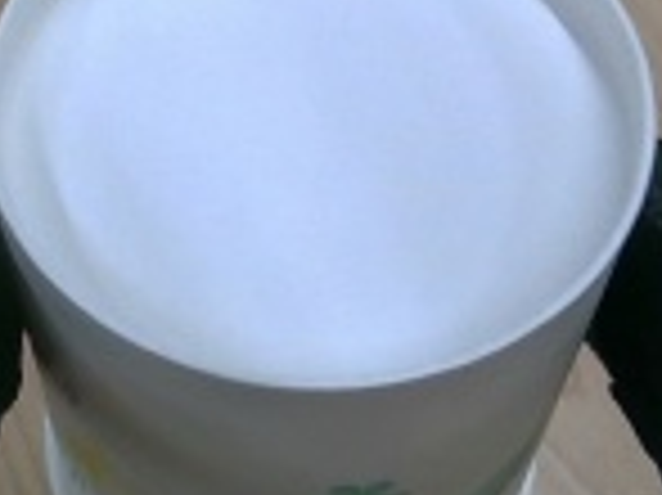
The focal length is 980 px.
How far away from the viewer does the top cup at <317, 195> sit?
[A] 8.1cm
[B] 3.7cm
A
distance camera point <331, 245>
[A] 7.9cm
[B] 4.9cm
A
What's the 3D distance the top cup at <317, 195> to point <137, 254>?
1.6cm
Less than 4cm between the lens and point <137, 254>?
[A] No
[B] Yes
A
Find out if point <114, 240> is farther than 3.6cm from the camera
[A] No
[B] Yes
B
